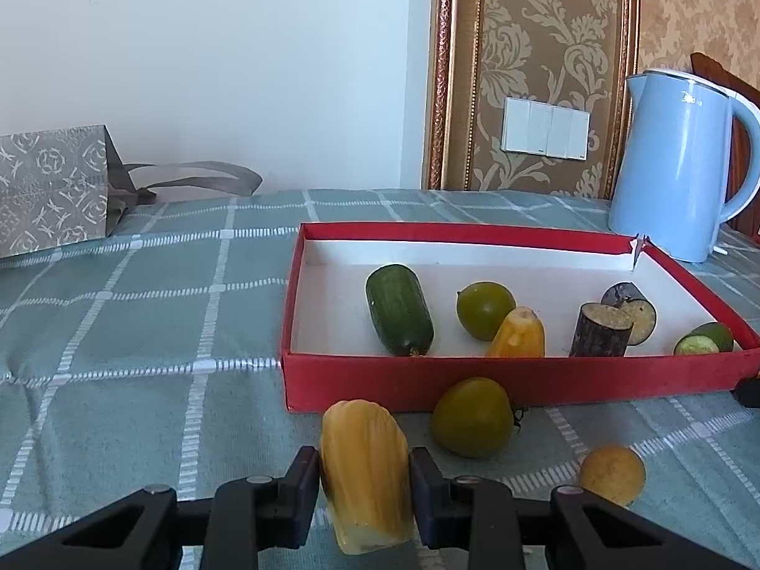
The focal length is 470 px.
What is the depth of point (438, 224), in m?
0.369
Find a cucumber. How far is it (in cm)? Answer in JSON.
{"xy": [400, 309], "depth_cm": 25.2}
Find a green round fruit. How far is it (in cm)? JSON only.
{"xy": [473, 418], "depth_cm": 18.9}
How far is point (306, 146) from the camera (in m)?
0.697
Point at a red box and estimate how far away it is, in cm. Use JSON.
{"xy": [524, 377], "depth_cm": 21.5}
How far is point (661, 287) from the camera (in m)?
0.352
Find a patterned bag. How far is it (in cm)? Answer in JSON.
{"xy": [4, 200], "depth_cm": 35.3}
